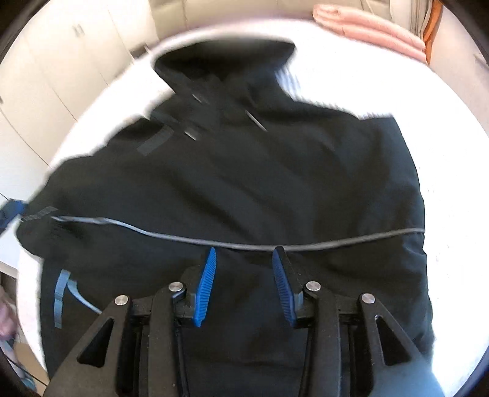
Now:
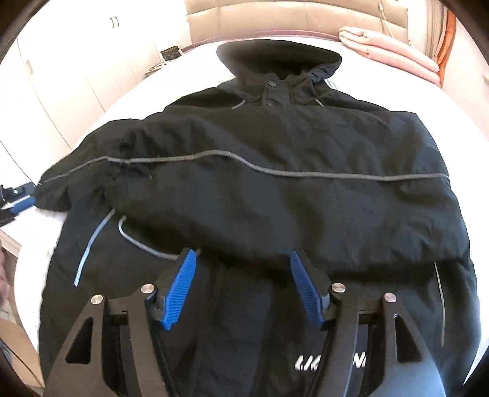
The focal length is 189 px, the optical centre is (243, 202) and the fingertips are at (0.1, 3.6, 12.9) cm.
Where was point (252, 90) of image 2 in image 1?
[178, 111]
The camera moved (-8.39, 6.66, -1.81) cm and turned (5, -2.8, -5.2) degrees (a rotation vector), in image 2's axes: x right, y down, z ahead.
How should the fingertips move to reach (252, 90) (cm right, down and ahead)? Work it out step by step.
In image 1: (178, 111)
Lens distortion: too large to triangulate
Depth ≈ 26.8 cm
Right of the camera ≈ 1.5 cm
Down from the camera ≈ -18.2 cm
From the fingertips = (right, down, depth) - fingertips = (1.5, -18.2, 26.8) - (0.1, 3.6, 12.9) = (1.4, -21.8, 13.9) cm
Would the fingertips close on that exact spot? no
